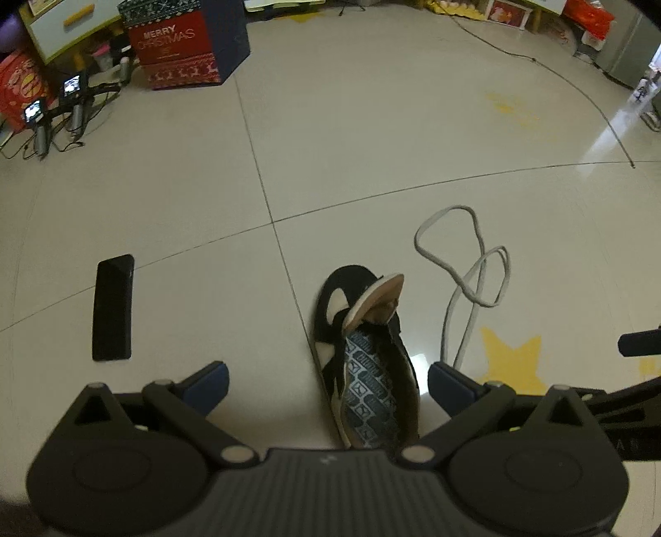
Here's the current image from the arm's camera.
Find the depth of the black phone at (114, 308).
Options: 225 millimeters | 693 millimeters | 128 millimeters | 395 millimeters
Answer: 395 millimeters
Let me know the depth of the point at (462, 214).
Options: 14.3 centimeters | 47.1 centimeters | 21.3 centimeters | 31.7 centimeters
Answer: 47.1 centimeters
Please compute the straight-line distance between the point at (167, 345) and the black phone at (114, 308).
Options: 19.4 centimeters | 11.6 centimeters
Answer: 11.6 centimeters
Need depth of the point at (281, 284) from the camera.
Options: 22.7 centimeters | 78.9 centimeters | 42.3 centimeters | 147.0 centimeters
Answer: 42.3 centimeters
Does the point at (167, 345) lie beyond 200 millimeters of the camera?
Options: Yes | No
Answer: Yes
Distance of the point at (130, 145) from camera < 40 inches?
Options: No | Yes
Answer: Yes
